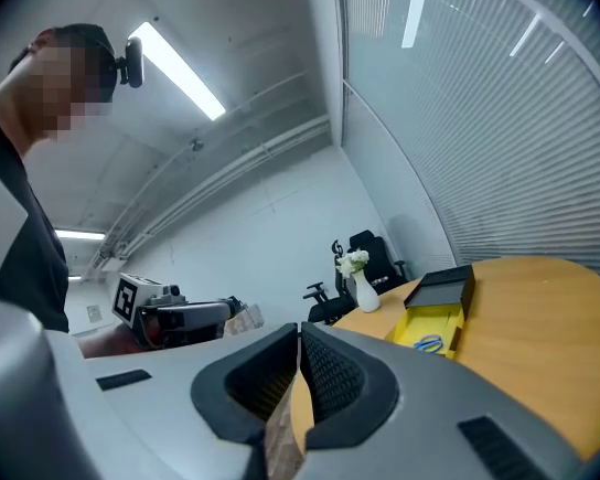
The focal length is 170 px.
checking depth order, the surface at (426, 222) or the surface at (151, 169) nearer the camera?
the surface at (426, 222)

depth from camera for the surface at (352, 249)
I need it in feet.
7.4 feet

Need to know the nearer one: the surface at (330, 159) or the surface at (382, 185).
the surface at (382, 185)

how far between the surface at (426, 222) and the surface at (382, 185)
I need it in feet.
2.2 feet

Can you tell if the surface at (269, 315) is more than 5.4 feet away from the camera?
yep

Roughly how far is the surface at (269, 315) from the surface at (242, 127) in the actual scene in feet?
9.7 feet

What's the depth to the surface at (242, 127) in feet?
7.1 feet

Find the real distance, not the image one, between the surface at (151, 169) and the surface at (352, 249). I need it in feet.
12.6 feet

